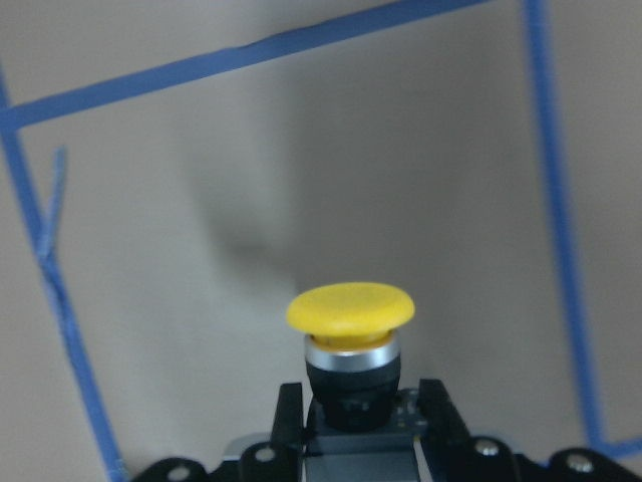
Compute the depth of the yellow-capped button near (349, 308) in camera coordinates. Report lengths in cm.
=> 14.4 cm
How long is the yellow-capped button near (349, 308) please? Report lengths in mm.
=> 40 mm
